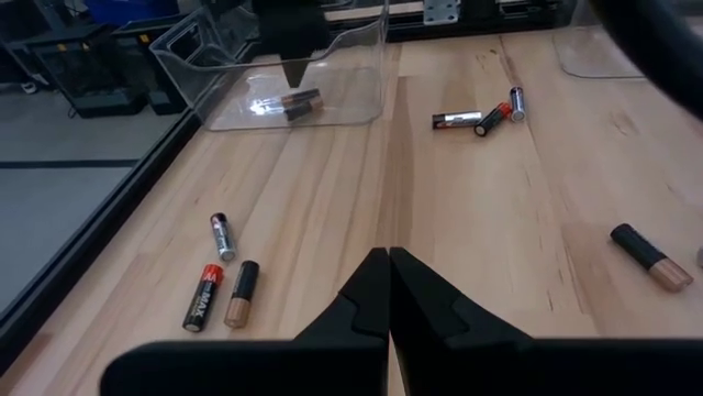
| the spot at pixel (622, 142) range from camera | 0.317 m. |
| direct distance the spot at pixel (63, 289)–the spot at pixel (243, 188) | 0.165 m. |
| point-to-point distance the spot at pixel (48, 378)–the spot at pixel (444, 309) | 0.296 m. |
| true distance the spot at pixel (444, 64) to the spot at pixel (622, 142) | 0.237 m. |
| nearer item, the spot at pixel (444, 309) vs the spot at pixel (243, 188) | The spot at pixel (444, 309). |
